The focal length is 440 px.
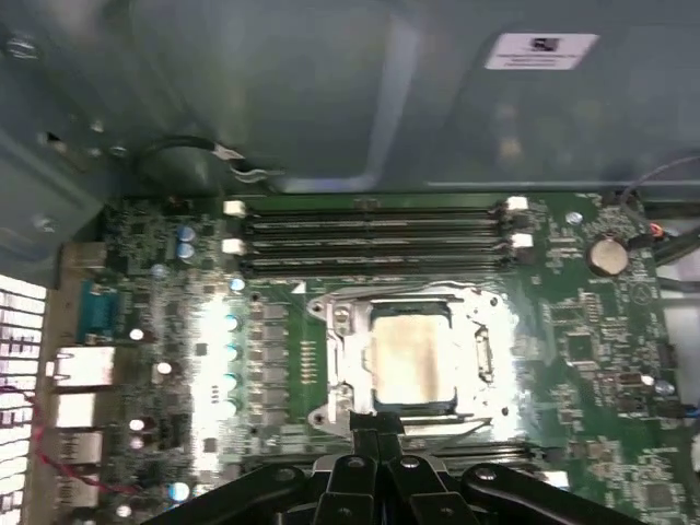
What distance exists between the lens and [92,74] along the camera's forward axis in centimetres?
14.3

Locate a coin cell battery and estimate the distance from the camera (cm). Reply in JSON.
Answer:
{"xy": [607, 255], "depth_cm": 23.7}

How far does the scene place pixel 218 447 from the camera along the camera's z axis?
21.2 centimetres

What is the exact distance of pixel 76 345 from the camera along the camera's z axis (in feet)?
0.677

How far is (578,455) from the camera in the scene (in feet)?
0.716

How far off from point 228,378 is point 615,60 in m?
0.206

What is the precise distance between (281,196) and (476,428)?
160 mm

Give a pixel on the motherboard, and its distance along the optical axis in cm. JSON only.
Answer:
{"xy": [569, 316], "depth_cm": 23.5}

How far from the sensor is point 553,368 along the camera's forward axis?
22.8cm

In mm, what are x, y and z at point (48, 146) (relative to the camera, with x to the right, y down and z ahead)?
(-104, -43, 148)

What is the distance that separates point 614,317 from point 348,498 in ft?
0.677

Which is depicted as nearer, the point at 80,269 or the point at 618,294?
the point at 80,269

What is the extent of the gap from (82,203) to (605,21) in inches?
7.73

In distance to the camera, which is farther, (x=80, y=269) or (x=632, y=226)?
(x=632, y=226)

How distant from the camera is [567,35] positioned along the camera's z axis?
132 mm

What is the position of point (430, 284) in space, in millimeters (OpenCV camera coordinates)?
(43, 8, 230)

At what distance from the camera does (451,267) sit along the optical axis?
23.5 cm

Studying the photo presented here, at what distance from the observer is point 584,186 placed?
247 millimetres

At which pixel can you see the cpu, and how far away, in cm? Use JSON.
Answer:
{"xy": [412, 358], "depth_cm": 21.8}

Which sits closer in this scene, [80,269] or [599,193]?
[80,269]
